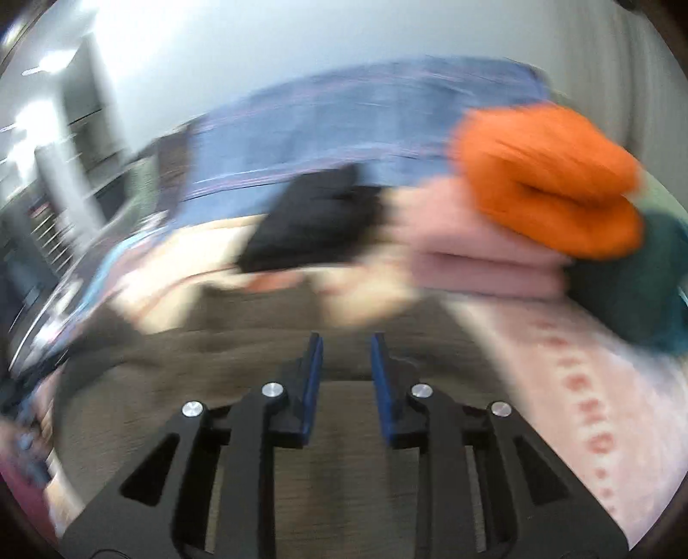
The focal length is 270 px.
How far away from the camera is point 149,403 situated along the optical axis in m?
0.173

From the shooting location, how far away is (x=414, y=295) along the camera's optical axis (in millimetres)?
299

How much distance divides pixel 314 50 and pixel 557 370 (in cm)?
124.1

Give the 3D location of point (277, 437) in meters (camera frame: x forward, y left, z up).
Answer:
(0.065, 0.020, -0.047)

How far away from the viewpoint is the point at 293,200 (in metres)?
0.445

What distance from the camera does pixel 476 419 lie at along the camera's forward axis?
0.066 metres

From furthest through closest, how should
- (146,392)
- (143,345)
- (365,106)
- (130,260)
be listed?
1. (365,106)
2. (130,260)
3. (143,345)
4. (146,392)

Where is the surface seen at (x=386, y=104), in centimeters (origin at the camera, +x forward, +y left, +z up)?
(80.1, -14.9, 61.0)

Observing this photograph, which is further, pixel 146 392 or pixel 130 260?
pixel 130 260

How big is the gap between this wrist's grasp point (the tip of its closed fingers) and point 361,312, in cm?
15.6

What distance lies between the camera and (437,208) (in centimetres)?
28.9

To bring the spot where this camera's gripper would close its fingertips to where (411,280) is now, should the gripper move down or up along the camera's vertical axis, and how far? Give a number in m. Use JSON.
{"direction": "up", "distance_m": 0.031}

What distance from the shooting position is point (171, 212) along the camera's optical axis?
105.1cm

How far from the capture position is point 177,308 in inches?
14.47

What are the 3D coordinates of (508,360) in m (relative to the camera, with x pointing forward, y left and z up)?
(0.212, -0.159, -0.082)

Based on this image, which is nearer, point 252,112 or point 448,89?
point 448,89

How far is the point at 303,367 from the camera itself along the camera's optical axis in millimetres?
95

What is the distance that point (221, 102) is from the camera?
97.6 cm

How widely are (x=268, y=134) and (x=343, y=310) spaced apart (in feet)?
2.947

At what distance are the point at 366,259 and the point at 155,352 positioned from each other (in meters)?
0.302

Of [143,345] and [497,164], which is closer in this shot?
[497,164]

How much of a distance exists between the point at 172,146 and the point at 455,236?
138.4 cm

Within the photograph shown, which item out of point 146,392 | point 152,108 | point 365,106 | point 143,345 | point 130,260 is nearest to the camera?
point 146,392

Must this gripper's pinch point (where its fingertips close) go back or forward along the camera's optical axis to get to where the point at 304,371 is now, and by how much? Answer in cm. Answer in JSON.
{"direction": "back", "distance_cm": 3.6}

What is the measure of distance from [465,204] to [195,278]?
470 mm

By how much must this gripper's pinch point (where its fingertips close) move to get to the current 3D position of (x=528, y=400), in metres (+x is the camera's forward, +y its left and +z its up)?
(0.043, -0.160, -0.074)

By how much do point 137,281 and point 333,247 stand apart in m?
0.552
